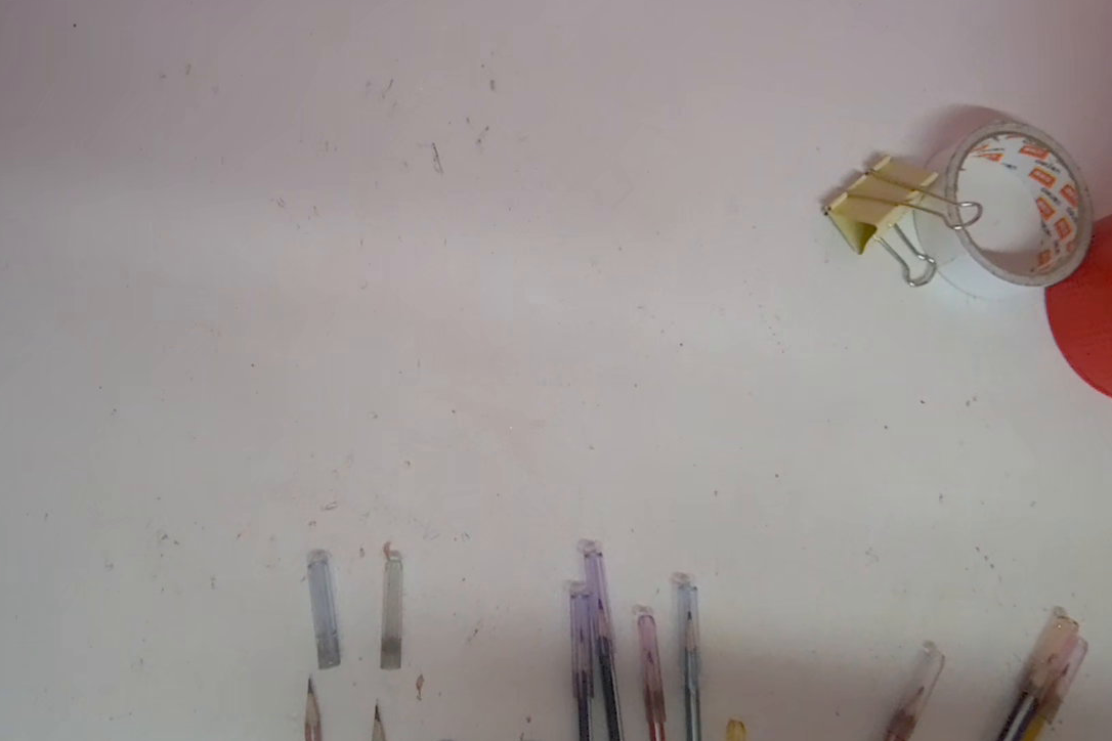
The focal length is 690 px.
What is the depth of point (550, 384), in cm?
36.7
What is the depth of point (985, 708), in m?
0.367
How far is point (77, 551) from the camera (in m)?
0.329
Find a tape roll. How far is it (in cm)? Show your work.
Location: (1009, 169)
Edges: (926, 250), (1079, 174)
Span in pixels = √((1079 − 926)² + (250 − 174)²) = 171 px
Actual span ≈ 10.0 cm
Depth = focal length × actual span / span in pixels = 690 × 10.0 / 171 = 40.4 cm
